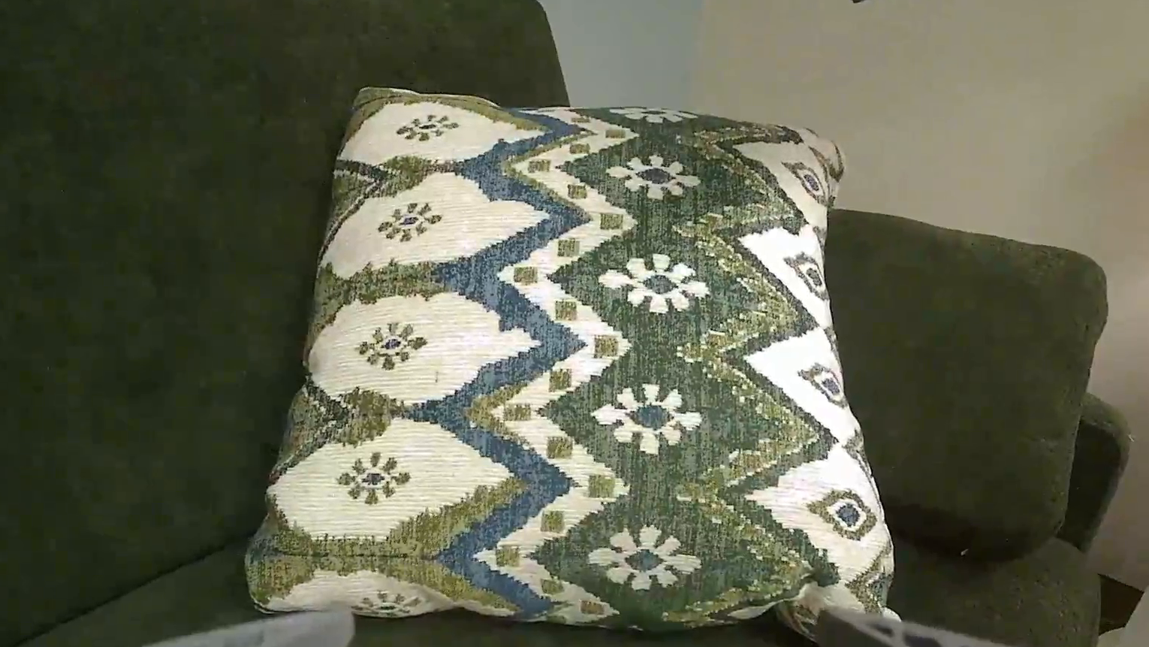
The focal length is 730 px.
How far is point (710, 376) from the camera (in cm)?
42.3
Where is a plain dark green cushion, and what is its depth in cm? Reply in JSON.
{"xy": [968, 333], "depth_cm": 56.8}
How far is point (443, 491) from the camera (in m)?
0.410
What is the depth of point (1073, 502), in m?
0.659
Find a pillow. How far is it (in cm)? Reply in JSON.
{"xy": [574, 410], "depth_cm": 41.1}
